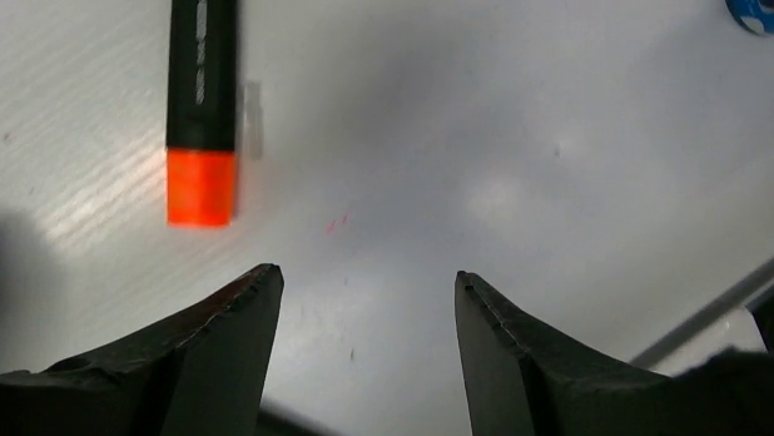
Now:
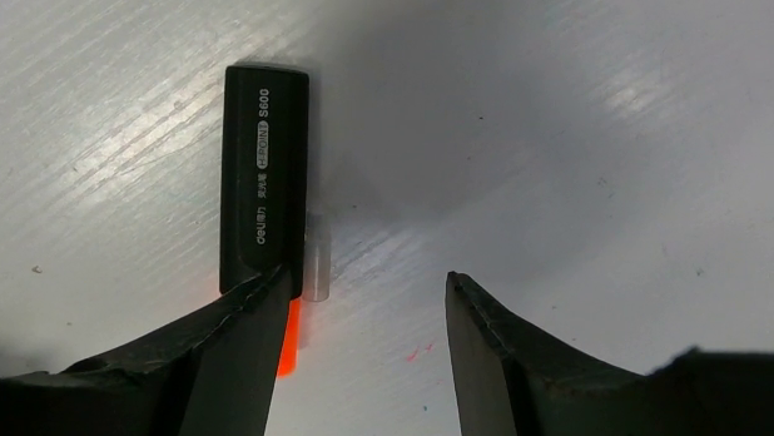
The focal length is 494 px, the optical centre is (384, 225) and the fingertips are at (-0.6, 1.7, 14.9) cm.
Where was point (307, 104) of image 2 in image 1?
out of view
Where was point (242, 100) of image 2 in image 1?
out of view
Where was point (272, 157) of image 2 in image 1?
[209, 31]
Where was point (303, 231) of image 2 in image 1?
[234, 98]
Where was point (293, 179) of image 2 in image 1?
[226, 56]
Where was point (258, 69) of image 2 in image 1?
out of view
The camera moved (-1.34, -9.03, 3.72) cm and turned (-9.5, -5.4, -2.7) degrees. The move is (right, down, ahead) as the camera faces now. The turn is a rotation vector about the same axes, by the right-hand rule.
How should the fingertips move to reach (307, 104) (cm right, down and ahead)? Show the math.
Same point in image 1: out of view, so can't triangulate
Depth by eye ≈ 14.8 cm
Right of the camera = (x - centre x) × depth / focal length = (307 - 384) × 14.8 / 494 = -2.3 cm
Down from the camera = (y - centre y) × depth / focal length = (104 - 225) × 14.8 / 494 = -3.6 cm
From the fingertips = (right, down, depth) - fingertips = (-2.3, -3.6, 14.8) - (-0.6, 1.7, 14.9) = (-1.7, -5.3, -0.1) cm
Would closing now pinch that exact spot? no
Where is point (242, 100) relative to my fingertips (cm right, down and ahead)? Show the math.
Same point in image 1: out of view, so can't triangulate
Depth by eye ≈ 13.9 cm
Right of the camera = (x - centre x) × depth / focal length = (242 - 384) × 13.9 / 494 = -4.0 cm
Down from the camera = (y - centre y) × depth / focal length = (100 - 225) × 13.9 / 494 = -3.5 cm
From the fingertips = (right, down, depth) - fingertips = (-4.0, -3.5, 13.9) - (-0.6, 1.7, 14.9) = (-3.4, -5.2, -1.0) cm
Would closing now pinch that exact spot? no
